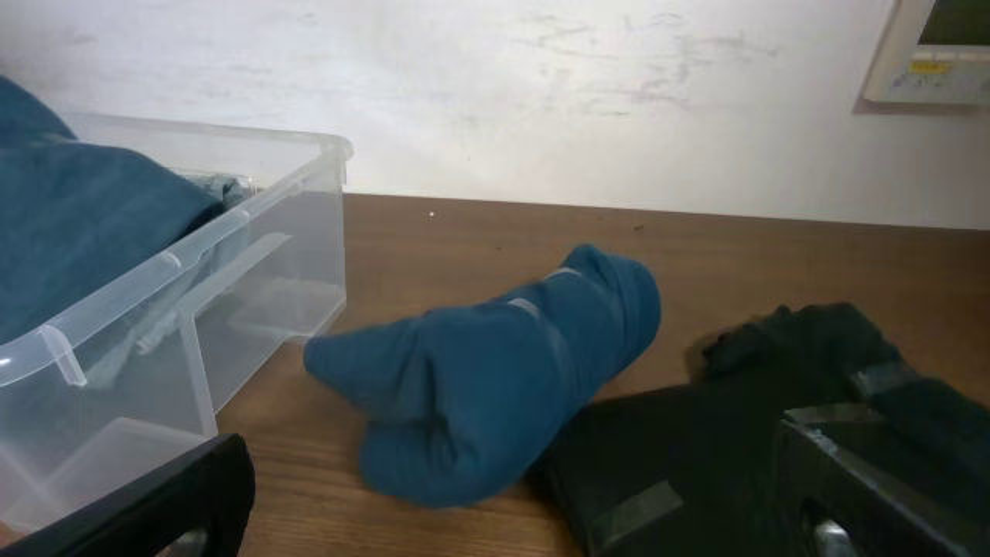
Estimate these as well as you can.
The container near 121,376 on the left side of the tool?

Yes

in my own camera frame should I move up or down so I'm pointing straight at the grey strip near 655,502

down

The grey strip near 655,502, left or right of the fingertips, and how much, in meters?

right by 0.070

Where along the depth axis is the container near 121,376, counting from the camera, in meters? Number only.

0.227

Going 0.06 m along the direction the fingers point: short of the grey strip near 655,502 still?

Yes

